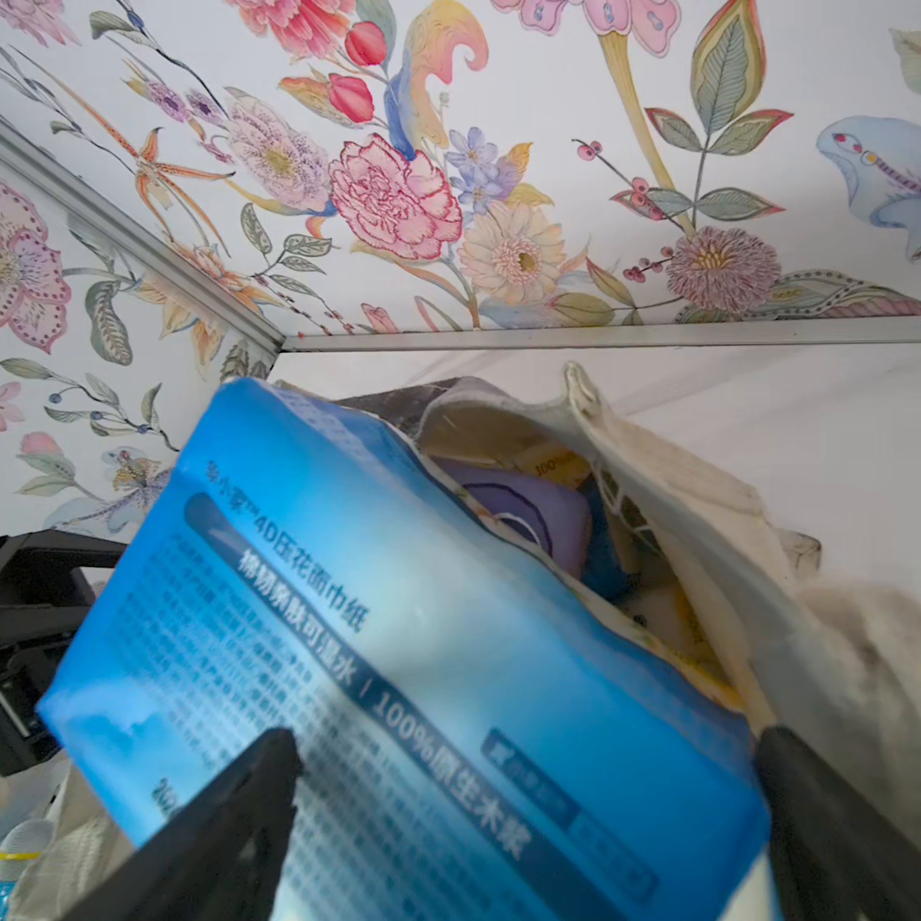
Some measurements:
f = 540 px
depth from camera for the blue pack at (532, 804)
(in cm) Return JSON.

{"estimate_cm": 8.5}

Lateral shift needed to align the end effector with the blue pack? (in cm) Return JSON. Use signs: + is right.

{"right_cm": 0.1}

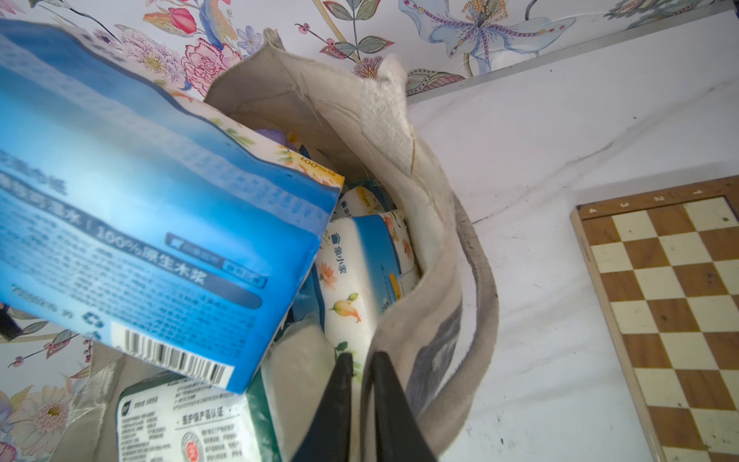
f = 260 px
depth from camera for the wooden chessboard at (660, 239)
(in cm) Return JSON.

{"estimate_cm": 24.1}

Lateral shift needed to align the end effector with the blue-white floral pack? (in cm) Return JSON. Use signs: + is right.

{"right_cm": -6.6}

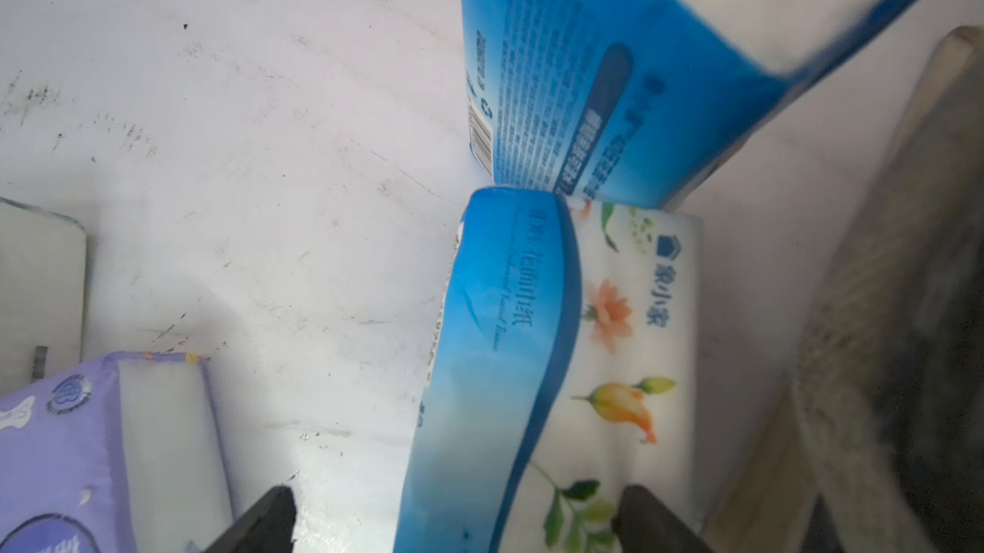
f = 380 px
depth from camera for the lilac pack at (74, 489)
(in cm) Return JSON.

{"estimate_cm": 13.3}

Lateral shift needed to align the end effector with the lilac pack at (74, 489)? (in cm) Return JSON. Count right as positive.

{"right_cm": -13.3}

